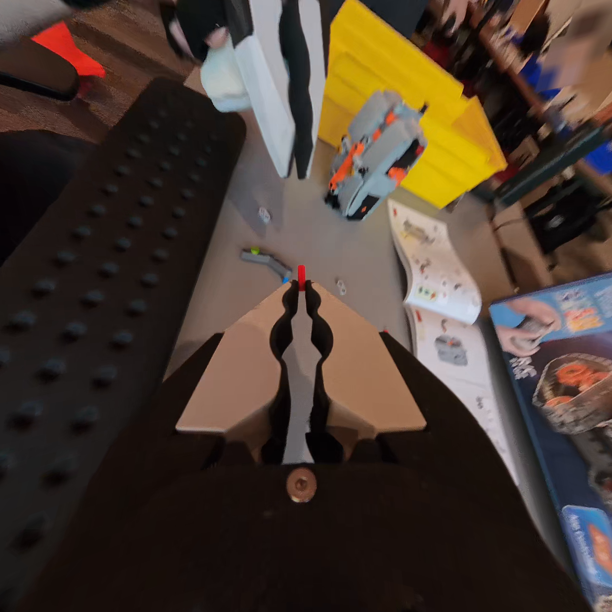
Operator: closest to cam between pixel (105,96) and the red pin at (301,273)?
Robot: The red pin at (301,273)
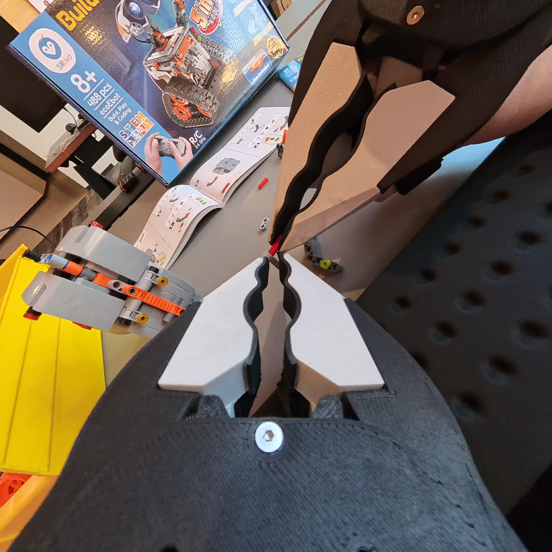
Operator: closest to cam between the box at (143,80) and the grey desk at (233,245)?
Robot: The grey desk
